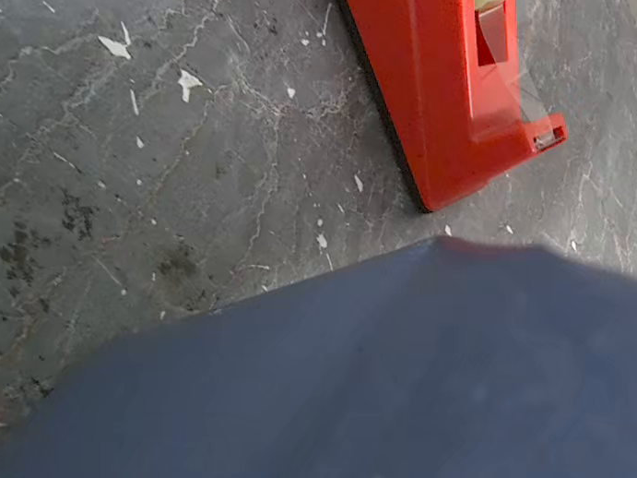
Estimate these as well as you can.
What depth does the camera see pixel (47,324) at, in cm? Just the number.
19.7
Between pixel (16,35) and the red tape dispenser @ (424,12), what's closest to the camera?
pixel (16,35)
What's the camera's distance to pixel (621,77), in cm? Just the number.
54.7
How far is pixel (259,199) from where the picture was taken, in cm? Just the number.
25.4
Pixel (53,365) — depth, in cm? Just the number.
19.5
